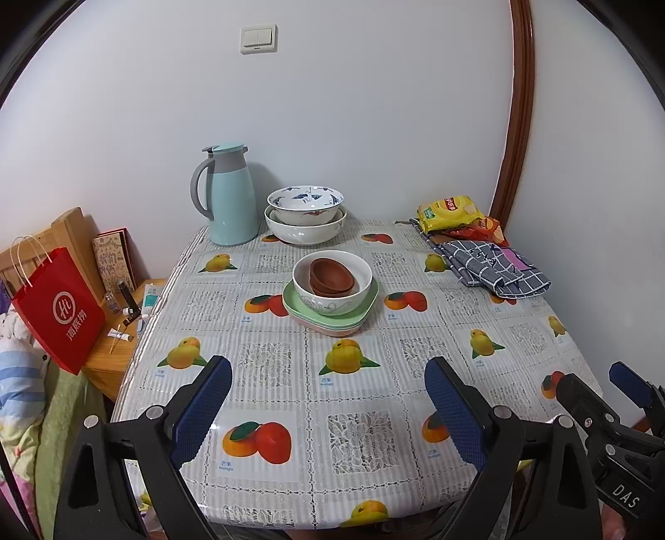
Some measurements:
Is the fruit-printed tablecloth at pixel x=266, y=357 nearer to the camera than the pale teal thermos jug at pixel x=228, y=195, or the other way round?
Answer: The fruit-printed tablecloth.
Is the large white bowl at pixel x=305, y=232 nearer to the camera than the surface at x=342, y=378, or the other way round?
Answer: The surface at x=342, y=378.
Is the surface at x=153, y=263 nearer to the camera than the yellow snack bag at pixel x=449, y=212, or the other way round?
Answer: The yellow snack bag at pixel x=449, y=212.
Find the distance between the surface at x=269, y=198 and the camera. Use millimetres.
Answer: 577 millimetres.
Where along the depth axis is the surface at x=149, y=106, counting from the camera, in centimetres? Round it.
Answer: 43 centimetres.
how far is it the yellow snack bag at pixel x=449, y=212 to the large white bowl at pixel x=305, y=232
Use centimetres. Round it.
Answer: 40 centimetres.
